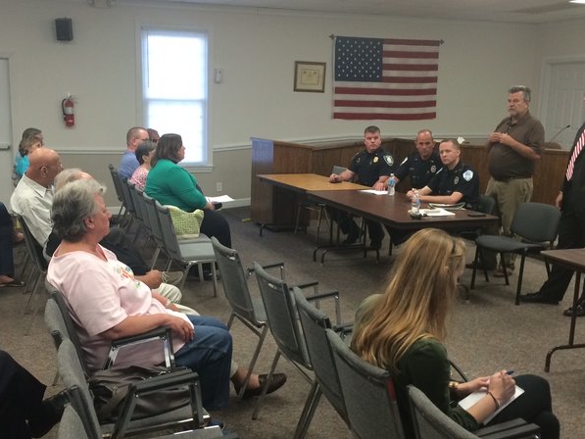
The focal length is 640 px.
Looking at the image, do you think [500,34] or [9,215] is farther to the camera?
[500,34]

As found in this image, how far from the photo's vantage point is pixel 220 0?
8.39m

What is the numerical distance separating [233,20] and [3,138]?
139 inches

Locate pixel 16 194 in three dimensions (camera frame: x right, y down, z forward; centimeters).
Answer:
(-190, -17, 429)

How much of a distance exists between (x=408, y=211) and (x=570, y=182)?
1254 mm

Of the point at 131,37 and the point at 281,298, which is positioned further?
the point at 131,37

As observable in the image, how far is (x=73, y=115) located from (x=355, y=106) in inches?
169

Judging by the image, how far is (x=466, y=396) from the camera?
2217 mm

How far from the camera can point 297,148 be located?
8.05 meters

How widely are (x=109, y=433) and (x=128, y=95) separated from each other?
6978mm

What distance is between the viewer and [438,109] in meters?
10.8

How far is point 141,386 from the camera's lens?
211cm

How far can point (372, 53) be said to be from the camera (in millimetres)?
10031

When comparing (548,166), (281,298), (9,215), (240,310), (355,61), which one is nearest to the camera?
(281,298)

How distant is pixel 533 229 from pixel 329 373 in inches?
140

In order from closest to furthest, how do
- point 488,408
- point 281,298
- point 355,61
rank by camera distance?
1. point 488,408
2. point 281,298
3. point 355,61

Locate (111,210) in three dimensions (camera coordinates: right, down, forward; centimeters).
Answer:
(-249, -13, 863)

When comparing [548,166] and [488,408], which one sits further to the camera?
[548,166]

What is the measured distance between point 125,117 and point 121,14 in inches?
52.3

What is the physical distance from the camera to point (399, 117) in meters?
10.5

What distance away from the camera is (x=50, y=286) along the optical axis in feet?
7.99

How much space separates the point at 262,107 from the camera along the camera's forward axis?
945 centimetres

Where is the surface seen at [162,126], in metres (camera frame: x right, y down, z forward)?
(-1.83, -1.30, 8.89)
